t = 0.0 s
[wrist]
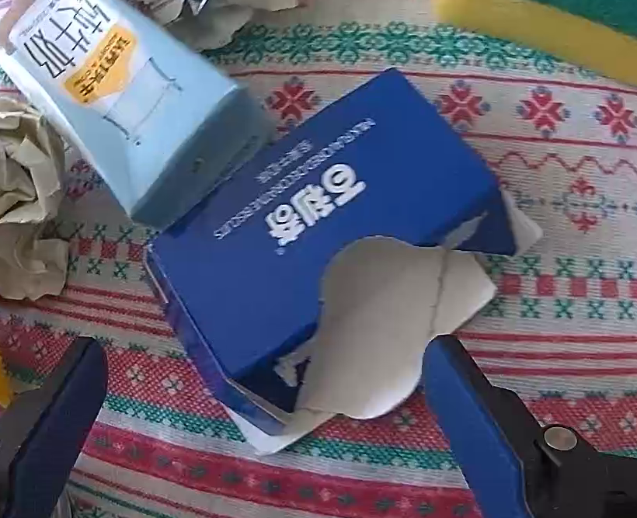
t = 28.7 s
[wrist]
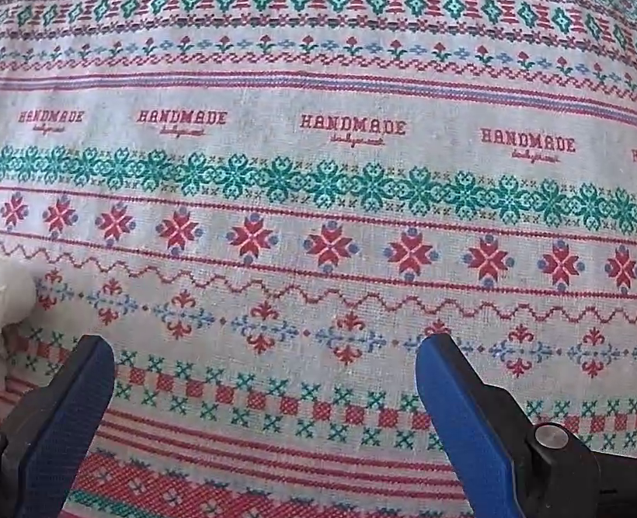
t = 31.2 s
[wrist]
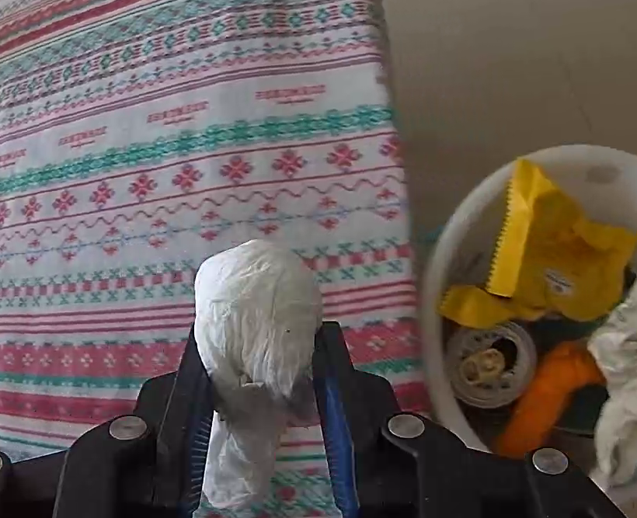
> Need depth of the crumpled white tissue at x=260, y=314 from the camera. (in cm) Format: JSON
{"estimate_cm": 11}
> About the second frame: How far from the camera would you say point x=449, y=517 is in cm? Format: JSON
{"estimate_cm": 14}
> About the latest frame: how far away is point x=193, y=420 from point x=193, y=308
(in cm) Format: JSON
{"estimate_cm": 14}
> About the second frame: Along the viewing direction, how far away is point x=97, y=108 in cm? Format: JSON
{"estimate_cm": 19}
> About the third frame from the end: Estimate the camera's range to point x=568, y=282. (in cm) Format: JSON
{"estimate_cm": 13}
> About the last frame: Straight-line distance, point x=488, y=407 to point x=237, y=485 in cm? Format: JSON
{"estimate_cm": 16}
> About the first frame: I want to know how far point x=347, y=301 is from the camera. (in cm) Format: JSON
{"estimate_cm": 14}
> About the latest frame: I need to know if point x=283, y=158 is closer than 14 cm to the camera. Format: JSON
{"estimate": false}
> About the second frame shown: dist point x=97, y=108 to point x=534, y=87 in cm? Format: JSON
{"estimate_cm": 19}
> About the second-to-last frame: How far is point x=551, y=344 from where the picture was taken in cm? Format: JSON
{"estimate_cm": 15}
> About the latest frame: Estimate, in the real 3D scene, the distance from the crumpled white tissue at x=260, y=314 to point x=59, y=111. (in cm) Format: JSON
{"estimate_cm": 28}
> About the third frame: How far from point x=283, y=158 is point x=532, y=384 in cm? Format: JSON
{"estimate_cm": 18}
